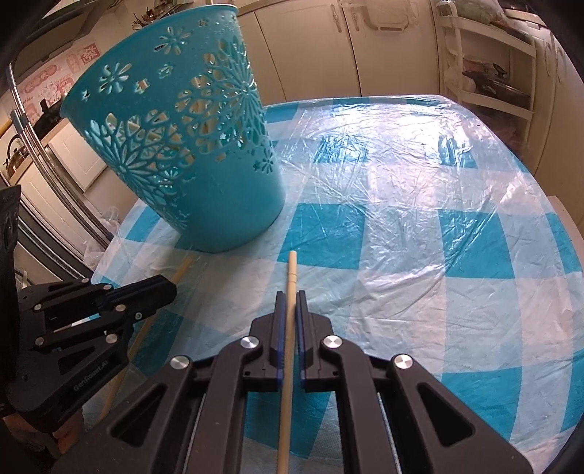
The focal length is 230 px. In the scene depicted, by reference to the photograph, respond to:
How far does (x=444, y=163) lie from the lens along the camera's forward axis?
16.1 centimetres

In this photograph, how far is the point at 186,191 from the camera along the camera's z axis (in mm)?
117

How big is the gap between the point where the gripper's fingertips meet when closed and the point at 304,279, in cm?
1.8

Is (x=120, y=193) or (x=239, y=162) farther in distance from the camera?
(x=120, y=193)

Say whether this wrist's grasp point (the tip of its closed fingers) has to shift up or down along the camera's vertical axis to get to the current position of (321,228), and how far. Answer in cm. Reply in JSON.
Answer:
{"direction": "up", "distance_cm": 4.8}

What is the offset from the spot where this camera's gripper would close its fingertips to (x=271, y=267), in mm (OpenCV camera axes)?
(-15, -21, 21)

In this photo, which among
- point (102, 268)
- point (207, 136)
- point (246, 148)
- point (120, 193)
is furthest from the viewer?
point (120, 193)

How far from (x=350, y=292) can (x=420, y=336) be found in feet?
0.157

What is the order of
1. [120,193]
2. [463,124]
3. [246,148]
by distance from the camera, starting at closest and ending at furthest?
[246,148], [463,124], [120,193]

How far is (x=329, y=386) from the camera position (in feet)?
0.210

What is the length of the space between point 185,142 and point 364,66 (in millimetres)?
982

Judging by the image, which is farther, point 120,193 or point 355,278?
point 120,193

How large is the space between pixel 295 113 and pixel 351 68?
0.748 meters

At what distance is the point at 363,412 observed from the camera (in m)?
0.044

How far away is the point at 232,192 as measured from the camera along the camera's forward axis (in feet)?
0.436

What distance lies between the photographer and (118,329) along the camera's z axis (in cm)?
8.9

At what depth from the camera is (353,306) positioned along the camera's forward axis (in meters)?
0.118

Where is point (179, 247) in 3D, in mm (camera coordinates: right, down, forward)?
(-104, 3, 189)

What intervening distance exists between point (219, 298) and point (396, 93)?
1.049 m

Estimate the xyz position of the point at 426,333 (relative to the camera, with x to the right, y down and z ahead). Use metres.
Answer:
(0.071, 0.047, 0.095)

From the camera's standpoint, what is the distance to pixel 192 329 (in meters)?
0.135

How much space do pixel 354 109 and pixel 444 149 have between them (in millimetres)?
140

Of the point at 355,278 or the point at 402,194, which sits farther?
the point at 402,194

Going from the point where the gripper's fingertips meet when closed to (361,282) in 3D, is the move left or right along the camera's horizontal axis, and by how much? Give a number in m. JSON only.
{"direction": "right", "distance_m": 0.039}

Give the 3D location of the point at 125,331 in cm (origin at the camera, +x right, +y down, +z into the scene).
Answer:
(-9.0, 4.7, 9.0)

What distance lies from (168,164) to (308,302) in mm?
110

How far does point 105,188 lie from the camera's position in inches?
31.50
